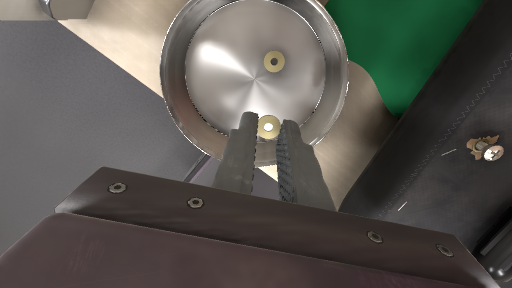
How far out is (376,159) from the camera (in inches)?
9.01

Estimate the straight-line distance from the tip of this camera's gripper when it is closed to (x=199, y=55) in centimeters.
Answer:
9.7

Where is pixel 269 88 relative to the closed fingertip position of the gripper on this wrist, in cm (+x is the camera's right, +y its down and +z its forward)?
(0.4, -4.2, 4.8)

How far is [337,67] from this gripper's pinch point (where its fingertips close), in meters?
0.079

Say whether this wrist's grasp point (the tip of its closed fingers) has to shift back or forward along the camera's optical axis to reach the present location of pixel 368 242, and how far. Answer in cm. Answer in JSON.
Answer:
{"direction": "back", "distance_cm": 11.7}

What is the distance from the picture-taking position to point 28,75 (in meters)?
1.016

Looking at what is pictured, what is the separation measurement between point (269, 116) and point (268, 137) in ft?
0.053

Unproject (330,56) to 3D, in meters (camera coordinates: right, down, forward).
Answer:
(0.061, -0.072, 0.209)

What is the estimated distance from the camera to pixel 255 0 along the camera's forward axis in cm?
20.3

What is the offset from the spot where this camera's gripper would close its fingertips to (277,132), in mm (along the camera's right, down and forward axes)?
(7, 1, -2)

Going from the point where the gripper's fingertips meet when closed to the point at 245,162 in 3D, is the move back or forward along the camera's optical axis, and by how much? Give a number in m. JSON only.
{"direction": "back", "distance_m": 0.072}

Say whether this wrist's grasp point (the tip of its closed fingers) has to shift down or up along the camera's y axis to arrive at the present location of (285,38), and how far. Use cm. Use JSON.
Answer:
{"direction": "up", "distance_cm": 7.9}

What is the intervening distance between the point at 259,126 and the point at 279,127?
0.014 metres

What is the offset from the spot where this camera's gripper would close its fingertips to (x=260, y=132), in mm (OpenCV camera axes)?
(-5, 1, -2)

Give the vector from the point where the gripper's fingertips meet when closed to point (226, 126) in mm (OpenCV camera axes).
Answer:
(-37, -8, 66)

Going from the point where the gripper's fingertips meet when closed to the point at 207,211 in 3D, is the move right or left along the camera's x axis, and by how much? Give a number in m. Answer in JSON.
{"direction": "left", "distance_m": 0.021}

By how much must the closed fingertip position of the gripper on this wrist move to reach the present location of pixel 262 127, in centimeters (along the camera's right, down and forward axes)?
(-0.4, -0.2, -0.3)

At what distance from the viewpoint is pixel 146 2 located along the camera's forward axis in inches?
8.55

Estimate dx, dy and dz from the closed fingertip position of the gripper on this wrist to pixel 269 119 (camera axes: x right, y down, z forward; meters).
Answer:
(0.001, -0.008, -0.006)

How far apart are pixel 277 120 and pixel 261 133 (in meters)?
0.015
